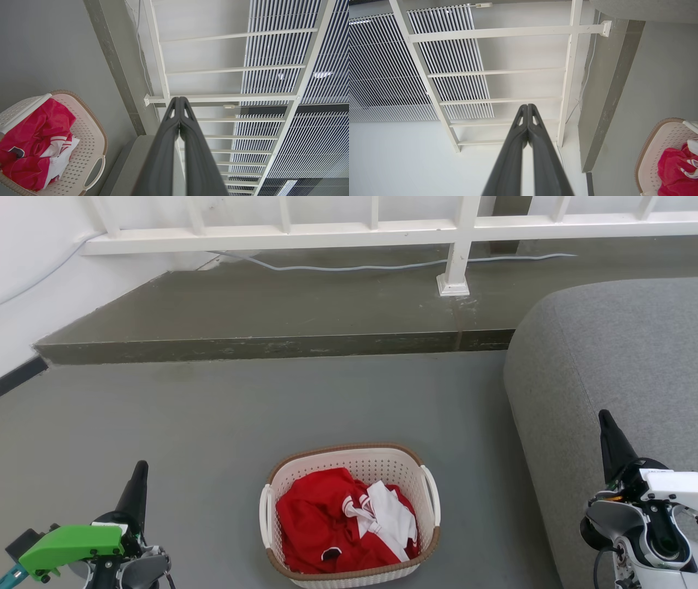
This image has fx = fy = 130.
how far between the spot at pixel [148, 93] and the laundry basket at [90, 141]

58.9 cm

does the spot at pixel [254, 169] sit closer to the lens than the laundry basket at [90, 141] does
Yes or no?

No

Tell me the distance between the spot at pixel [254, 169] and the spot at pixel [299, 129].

56.0 cm

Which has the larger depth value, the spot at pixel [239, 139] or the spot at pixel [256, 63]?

The spot at pixel [239, 139]

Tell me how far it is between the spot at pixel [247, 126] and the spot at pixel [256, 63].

51.7 cm

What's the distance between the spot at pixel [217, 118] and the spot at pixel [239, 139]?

27.1 cm

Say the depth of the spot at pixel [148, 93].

101.6 cm

